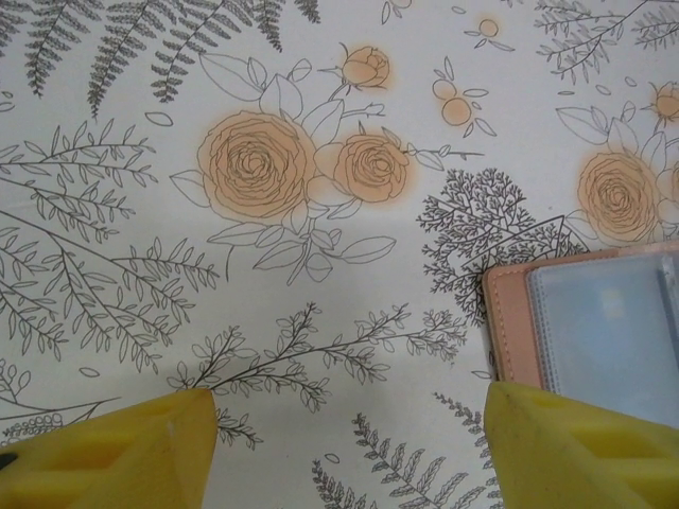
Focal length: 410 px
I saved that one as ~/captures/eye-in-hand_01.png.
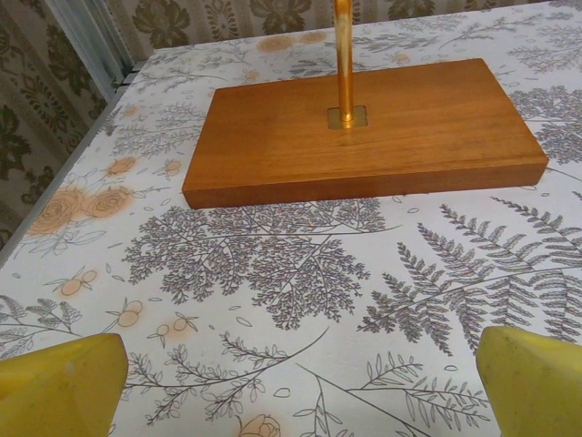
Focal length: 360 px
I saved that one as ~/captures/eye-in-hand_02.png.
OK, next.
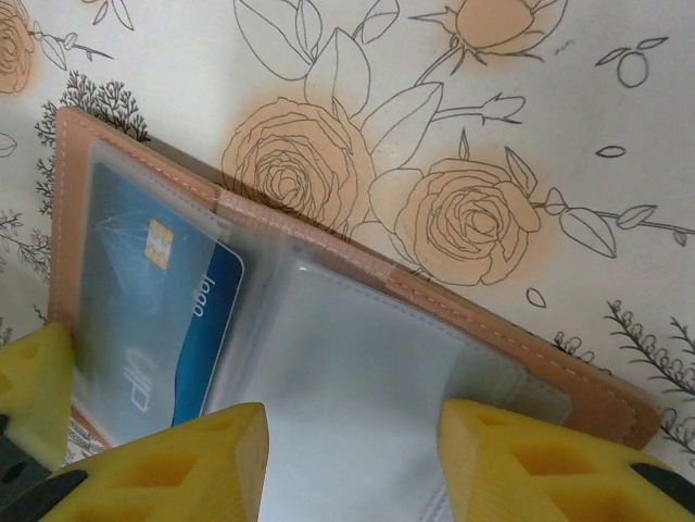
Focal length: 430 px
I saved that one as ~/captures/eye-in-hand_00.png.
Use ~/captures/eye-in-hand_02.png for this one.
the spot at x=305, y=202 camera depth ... 221 mm
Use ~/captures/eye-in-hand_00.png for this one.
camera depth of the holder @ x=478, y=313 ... 89 mm
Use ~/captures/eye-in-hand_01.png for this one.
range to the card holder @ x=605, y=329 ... 148 mm
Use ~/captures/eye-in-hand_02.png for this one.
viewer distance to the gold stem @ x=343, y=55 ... 206 mm
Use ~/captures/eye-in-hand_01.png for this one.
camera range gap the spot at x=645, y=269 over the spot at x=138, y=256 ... 23 mm
